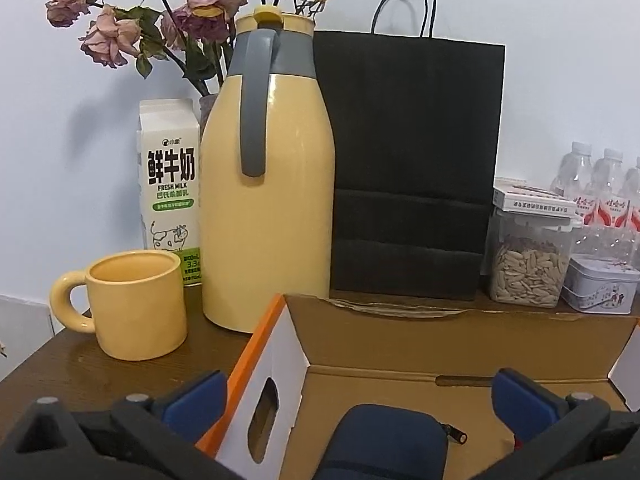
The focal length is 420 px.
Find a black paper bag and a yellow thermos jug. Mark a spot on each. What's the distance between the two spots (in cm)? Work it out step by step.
Black paper bag: at (413, 106), depth ≈ 47.0 cm
Yellow thermos jug: at (268, 147), depth ≈ 34.4 cm
Difference in the image plane ≈ 16.9 cm
Depth difference = 47.0 − 34.4 = 12.6 cm
Distance = √(difference in the image plane² + depth difference²) = √(16.9² + 12.6²) = 21.1 cm
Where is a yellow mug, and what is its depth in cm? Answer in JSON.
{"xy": [135, 290], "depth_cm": 31.5}
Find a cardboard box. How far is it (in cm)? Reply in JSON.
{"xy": [317, 358], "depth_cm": 34.4}
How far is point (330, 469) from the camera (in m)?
0.209
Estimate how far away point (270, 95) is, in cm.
34.4
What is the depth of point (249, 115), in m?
0.303
